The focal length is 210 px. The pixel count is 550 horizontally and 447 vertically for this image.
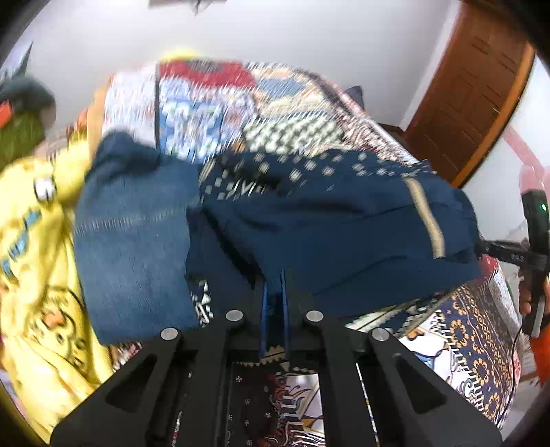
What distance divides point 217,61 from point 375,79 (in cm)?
145.0

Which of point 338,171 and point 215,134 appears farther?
point 215,134

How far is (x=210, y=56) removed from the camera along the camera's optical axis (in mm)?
839

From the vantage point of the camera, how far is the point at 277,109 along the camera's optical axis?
0.377 meters

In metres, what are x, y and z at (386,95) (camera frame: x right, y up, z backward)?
(0.994, 1.130, -1.429)

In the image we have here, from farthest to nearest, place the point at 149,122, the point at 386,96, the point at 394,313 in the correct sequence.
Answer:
the point at 386,96 → the point at 149,122 → the point at 394,313

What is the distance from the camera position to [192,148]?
33.3 centimetres

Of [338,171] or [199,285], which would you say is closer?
[199,285]

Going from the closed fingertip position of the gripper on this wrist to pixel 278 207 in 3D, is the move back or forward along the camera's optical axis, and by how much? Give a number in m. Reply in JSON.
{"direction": "forward", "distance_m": 0.056}

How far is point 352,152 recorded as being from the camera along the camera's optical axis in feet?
0.814

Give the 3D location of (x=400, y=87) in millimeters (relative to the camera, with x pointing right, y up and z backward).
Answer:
(1144, 1231, -1371)

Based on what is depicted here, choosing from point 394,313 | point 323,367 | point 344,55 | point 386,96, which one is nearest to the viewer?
point 323,367

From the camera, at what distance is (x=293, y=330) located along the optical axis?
7.3 centimetres

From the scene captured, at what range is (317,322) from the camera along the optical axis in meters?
0.072

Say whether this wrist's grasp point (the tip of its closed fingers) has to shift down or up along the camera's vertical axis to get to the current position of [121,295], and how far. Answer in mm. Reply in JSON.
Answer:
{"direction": "down", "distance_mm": 37}

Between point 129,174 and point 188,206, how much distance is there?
103 millimetres

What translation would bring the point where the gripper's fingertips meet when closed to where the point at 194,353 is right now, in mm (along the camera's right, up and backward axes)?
(-29, -13, 69)

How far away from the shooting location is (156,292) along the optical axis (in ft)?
0.576

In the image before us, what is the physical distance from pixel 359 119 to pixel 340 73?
102.2cm

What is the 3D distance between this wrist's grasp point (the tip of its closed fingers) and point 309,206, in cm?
7.9

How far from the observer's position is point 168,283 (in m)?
0.185

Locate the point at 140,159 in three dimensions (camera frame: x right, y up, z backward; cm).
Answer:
(-18.5, 8.7, -23.9)

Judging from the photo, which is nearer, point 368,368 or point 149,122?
point 368,368

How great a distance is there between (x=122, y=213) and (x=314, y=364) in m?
0.259

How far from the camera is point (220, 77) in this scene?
1.326 feet

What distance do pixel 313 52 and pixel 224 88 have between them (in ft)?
3.419

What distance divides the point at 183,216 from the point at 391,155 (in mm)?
484
